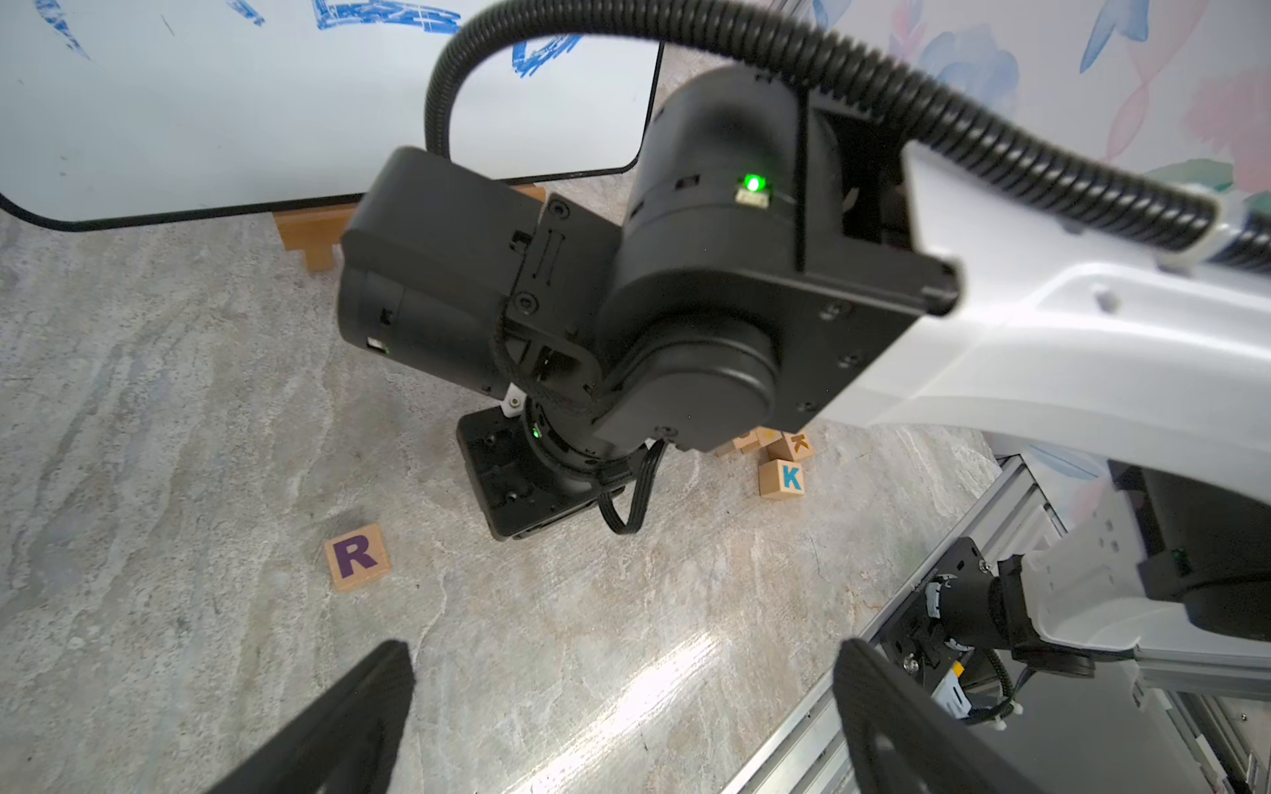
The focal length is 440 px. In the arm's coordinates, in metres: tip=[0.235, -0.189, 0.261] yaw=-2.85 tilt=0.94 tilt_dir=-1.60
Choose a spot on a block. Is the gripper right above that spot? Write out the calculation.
Block: pixel (355, 552)
Where the gripper would land: (484, 622)
Offset right in the picture ≈ -0.083 m
Offset up in the picture ≈ 0.037 m
Picture right, in the arm's axes = (cos(yaw), sin(yaw)) = (cos(-2.85), sin(-2.85)) = (-0.958, -0.287)
Picture up, in the arm's axes = (-sin(yaw), cos(yaw)) = (0.287, -0.958)
Move = offset right * picture right + offset up * picture up = -0.083 * (-0.958, -0.287) + 0.037 * (0.287, -0.958) = (0.090, -0.012) m
New position = tip + move = (0.235, -0.189) + (0.090, -0.012) = (0.325, -0.201) m
Length of the move = sqrt(0.090^2 + (-0.012)^2) = 0.091 m
Lined up (within 0.02 m)? 0.091 >= 0.02, so no
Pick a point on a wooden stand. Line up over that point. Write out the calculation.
Wooden stand: pixel (311, 229)
Where the gripper would land: (484, 622)
Offset right in the picture ≈ -0.144 m
Offset up in the picture ≈ 0.225 m
Picture right, in the arm's axes = (cos(yaw), sin(yaw)) = (cos(-2.85), sin(-2.85)) = (-0.958, -0.287)
Picture up, in the arm's axes = (-sin(yaw), cos(yaw)) = (0.287, -0.958)
Move = offset right * picture right + offset up * picture up = -0.144 * (-0.958, -0.287) + 0.225 * (0.287, -0.958) = (0.203, -0.174) m
New position = tip + move = (0.235, -0.189) + (0.203, -0.174) = (0.438, -0.363) m
Length of the move = sqrt(0.203^2 + (-0.174)^2) = 0.267 m
Lined up to begin with (within 0.02 m)? 0.267 >= 0.02, so no
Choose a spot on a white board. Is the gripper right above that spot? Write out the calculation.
White board: pixel (187, 108)
Where the gripper would land: (484, 622)
Offset right in the picture ≈ -0.197 m
Offset up in the picture ≈ 0.242 m
Picture right, in the arm's axes = (cos(yaw), sin(yaw)) = (cos(-2.85), sin(-2.85)) = (-0.958, -0.287)
Picture up, in the arm's axes = (-sin(yaw), cos(yaw)) = (0.287, -0.958)
Move = offset right * picture right + offset up * picture up = -0.197 * (-0.958, -0.287) + 0.242 * (0.287, -0.958) = (0.258, -0.175) m
New position = tip + move = (0.235, -0.189) + (0.258, -0.175) = (0.493, -0.364) m
Length of the move = sqrt(0.258^2 + (-0.175)^2) = 0.312 m
Lined up (within 0.02 m)? 0.312 >= 0.02, so no
